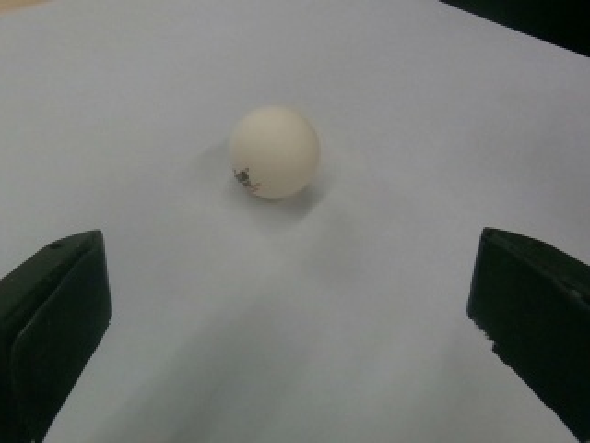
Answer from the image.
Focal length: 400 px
grip width for the ball - 3.8 centimeters
